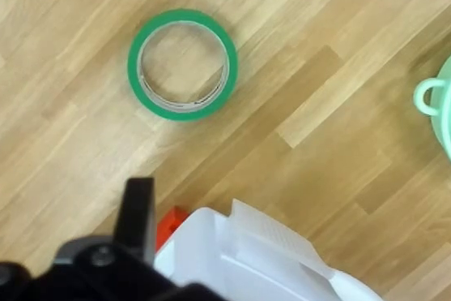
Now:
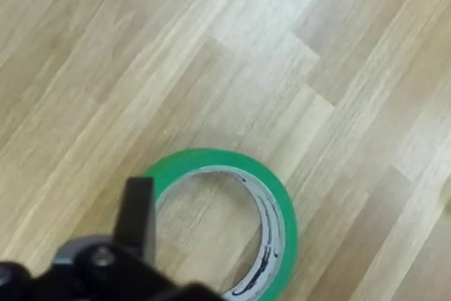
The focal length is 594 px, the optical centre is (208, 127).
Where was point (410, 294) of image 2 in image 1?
[325, 134]
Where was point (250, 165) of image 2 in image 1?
[210, 24]
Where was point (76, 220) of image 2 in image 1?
[107, 38]
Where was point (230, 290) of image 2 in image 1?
[194, 101]
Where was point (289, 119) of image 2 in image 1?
[255, 0]
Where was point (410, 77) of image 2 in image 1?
out of view
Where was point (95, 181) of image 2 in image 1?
[122, 18]
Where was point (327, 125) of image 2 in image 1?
[283, 9]
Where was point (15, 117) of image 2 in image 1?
out of view
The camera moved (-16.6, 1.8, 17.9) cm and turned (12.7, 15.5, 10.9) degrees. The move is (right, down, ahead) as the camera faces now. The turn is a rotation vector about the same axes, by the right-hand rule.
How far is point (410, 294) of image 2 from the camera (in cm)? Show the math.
In image 1: (325, 134)
Lens distortion: small
Corrected for the turn = (325, 134) rotated by (-12.7, -15.5, -10.9) degrees = (176, 260)
Disparity in x = 176 - 410 = -234 px
Pixels from centre = 176 - 208 = -32 px
Depth = (focal length * move right - pixels from centre * move ahead) / disparity = (594 * (-16.6) - (-32) * 17.9) / (-234) = (-9860.4 - (-572.8)) / (-234) = -9287.6 / (-234) = 39.7 cm
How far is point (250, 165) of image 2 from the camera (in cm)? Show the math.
In image 1: (210, 24)
Lens distortion: small
Corrected for the turn = (210, 24) rotated by (-12.7, -15.5, -10.9) degrees = (39, 173)
Disparity in x = 39 - 250 = -211 px
Pixels from centre = 39 - 208 = -169 px
Depth = (focal length * move right - pixels from centre * move ahead) / disparity = (594 * (-16.6) - (-169) * 17.9) / (-211) = (-9860.4 - (-3025.1)) / (-211) = -6835.3 / (-211) = 32.4 cm
